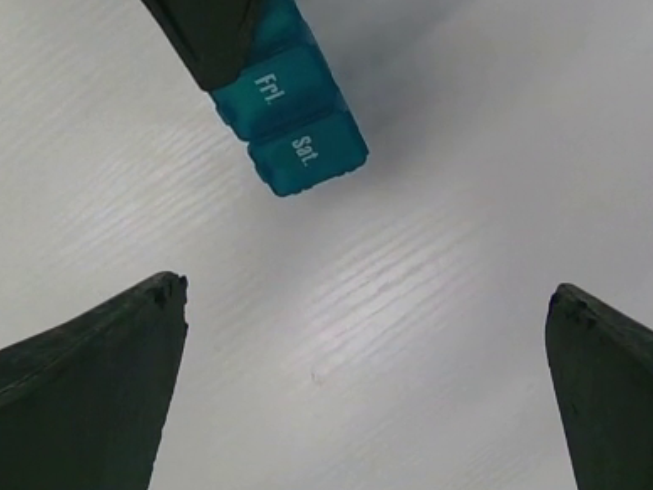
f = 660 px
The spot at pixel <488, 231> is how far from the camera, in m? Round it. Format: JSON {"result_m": 0.29}
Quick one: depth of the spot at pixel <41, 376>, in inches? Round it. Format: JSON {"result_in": 4}
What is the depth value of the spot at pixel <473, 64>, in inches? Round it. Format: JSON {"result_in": 11}
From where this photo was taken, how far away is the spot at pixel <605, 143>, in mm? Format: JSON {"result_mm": 281}
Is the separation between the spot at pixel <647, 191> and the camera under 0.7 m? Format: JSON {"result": true}
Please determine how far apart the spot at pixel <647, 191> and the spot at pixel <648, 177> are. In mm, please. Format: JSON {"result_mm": 6}
